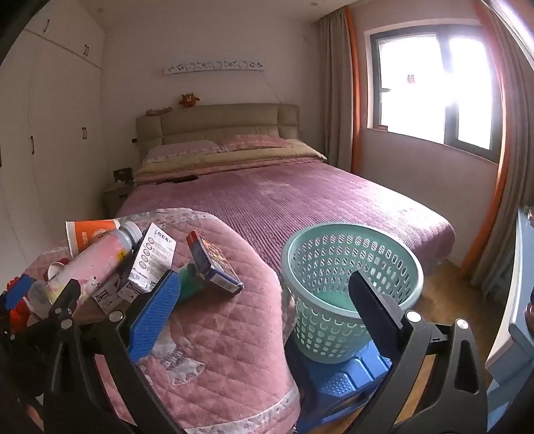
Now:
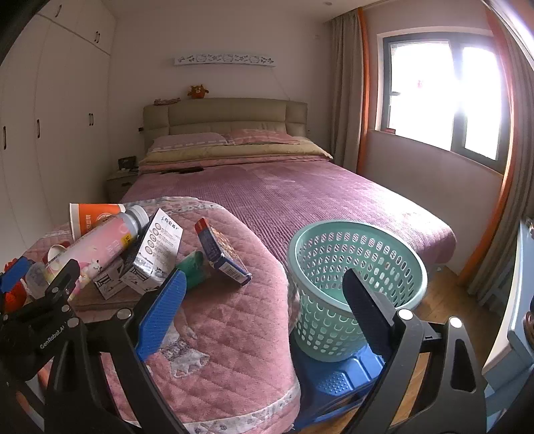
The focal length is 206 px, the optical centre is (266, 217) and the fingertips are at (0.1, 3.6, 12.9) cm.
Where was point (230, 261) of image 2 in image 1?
[221, 272]
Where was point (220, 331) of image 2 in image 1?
[215, 340]
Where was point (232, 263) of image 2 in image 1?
[223, 274]
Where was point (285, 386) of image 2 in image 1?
[281, 391]
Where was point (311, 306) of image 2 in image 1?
[307, 311]
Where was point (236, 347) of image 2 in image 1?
[230, 355]
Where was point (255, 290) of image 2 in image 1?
[247, 299]
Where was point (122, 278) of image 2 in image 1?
[119, 292]
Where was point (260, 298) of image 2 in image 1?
[252, 306]
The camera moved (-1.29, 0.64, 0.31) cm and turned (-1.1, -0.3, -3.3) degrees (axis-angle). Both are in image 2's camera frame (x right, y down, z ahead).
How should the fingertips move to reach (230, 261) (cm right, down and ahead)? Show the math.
Same point in image 1: (221, 272)
Lens distortion: too large to triangulate
Estimated depth: about 20.6 cm
Right of the camera = (x - centre x) * depth / focal length = (230 - 266) * 20.6 / 206 = -3.6 cm
Down from the camera = (y - centre y) * depth / focal length = (261 - 217) * 20.6 / 206 = 4.4 cm
From the fingertips = (right, down, depth) - fingertips = (-3.6, 4.4, 20.6) - (0.1, 3.6, 12.9) = (-3.7, 0.8, 7.7) cm
Between the fingers? no
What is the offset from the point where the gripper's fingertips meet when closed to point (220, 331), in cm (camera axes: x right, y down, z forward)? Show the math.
Same point in image 1: (215, 340)
Lens distortion: too large to triangulate
Estimated depth: about 17.9 cm
Right of the camera: about -4.6 cm
Down from the camera: about 11.4 cm
From the fingertips = (right, down, depth) - fingertips = (-4.6, 11.4, 17.9) - (0.1, 3.6, 12.9) = (-4.7, 7.8, 5.0) cm
Between the fingers? no
